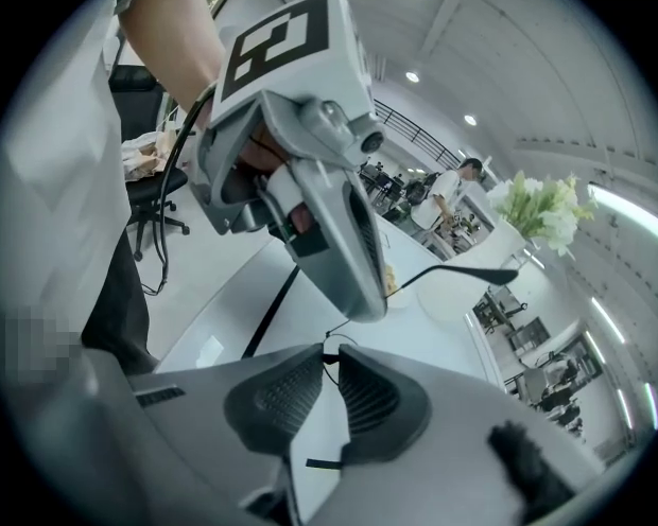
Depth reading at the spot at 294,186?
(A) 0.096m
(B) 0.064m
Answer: (A)
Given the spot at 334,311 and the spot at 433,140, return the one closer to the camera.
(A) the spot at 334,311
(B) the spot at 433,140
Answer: (A)
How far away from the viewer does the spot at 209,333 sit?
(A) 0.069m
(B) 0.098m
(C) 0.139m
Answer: (B)
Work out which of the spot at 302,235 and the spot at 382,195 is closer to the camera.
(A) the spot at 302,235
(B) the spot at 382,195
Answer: (A)
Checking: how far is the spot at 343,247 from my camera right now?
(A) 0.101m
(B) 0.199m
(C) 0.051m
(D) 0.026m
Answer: (A)
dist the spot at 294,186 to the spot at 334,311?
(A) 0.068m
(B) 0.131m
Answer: (B)
